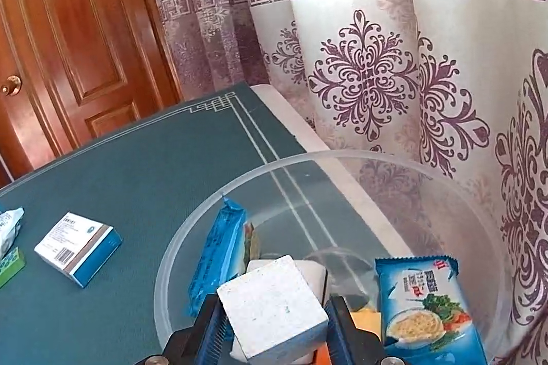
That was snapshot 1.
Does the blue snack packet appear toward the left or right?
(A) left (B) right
(B) right
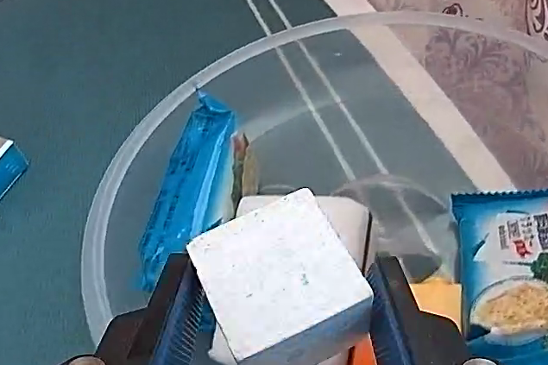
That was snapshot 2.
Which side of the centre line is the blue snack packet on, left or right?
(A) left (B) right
(B) right
